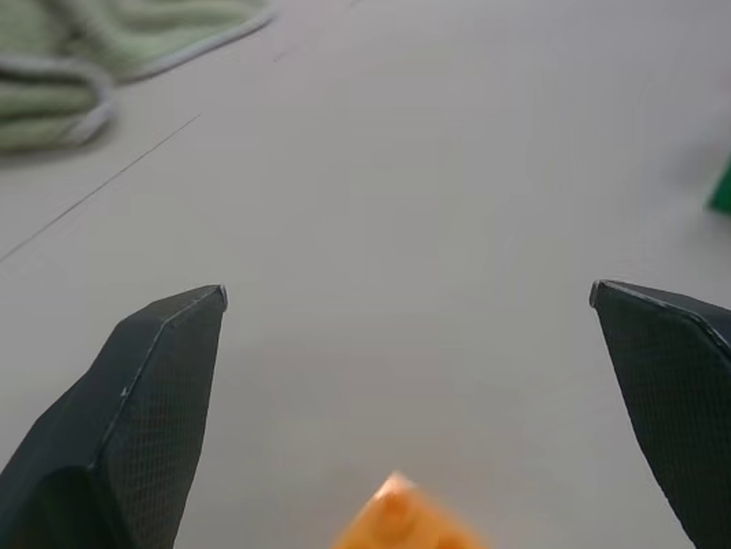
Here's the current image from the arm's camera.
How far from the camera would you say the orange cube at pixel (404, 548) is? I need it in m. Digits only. 0.124
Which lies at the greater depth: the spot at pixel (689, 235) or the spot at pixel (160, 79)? spot at pixel (160, 79)
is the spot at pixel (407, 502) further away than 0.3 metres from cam no
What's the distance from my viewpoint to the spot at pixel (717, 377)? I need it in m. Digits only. 0.069
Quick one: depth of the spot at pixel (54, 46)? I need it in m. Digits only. 0.334
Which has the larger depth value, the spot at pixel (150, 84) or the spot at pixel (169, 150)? spot at pixel (150, 84)
